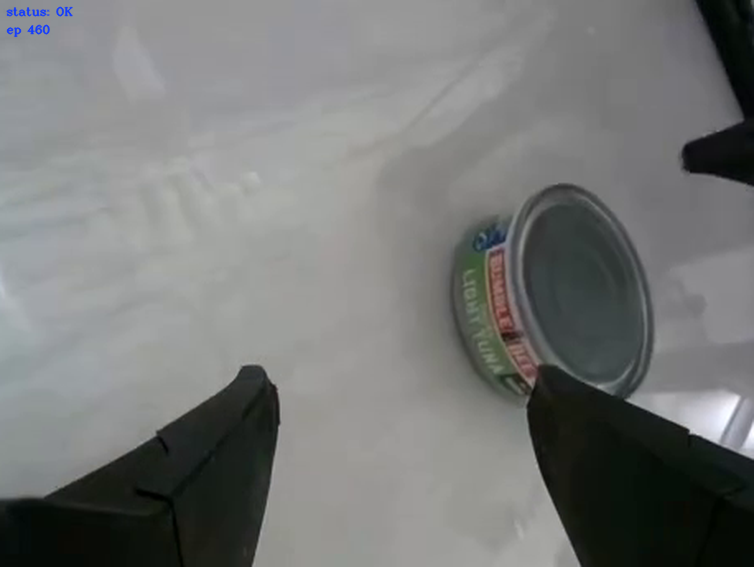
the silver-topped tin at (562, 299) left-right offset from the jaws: Right by 67 millimeters.
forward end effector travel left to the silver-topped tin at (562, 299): 88 millimeters.
